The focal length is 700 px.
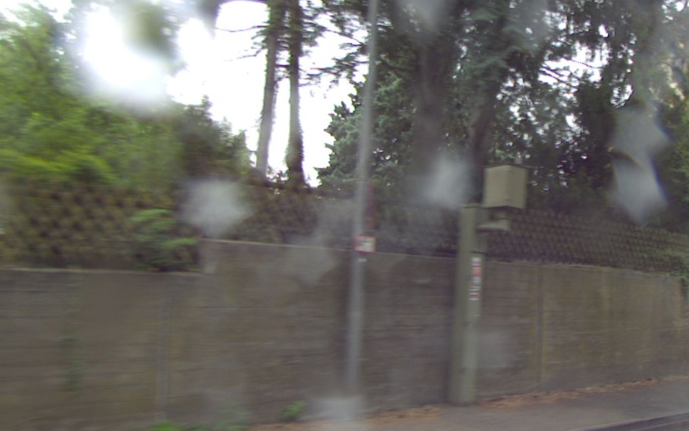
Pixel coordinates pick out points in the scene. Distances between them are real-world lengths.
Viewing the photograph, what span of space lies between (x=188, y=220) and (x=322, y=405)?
2570 millimetres

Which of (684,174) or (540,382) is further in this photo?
(684,174)

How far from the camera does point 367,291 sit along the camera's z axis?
28.8 ft

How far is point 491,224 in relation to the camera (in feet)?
30.9

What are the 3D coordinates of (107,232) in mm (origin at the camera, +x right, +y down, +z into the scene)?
(-2277, 175, 7124)

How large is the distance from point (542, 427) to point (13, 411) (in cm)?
529

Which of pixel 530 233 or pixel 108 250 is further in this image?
pixel 530 233

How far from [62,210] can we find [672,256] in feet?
37.4

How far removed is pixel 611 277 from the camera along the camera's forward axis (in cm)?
1210

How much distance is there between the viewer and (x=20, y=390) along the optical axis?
255 inches

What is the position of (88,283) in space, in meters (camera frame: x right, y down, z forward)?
(-2.39, 0.64, 6.88)

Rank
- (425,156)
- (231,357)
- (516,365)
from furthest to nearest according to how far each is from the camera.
(425,156), (516,365), (231,357)

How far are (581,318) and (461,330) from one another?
3356 millimetres

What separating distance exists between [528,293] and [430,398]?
2.67 metres

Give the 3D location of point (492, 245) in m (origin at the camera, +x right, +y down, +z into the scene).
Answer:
(2.25, 0.43, 10.47)

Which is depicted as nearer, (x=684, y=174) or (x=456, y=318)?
(x=456, y=318)

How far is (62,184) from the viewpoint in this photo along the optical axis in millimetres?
6935

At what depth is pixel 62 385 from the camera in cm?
663

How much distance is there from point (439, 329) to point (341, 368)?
1857 mm

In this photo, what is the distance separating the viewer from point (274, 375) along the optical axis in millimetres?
7873

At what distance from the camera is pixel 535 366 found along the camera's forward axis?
10.6 metres

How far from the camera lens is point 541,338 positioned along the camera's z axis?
10773mm

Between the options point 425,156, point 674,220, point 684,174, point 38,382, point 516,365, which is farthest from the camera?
point 674,220
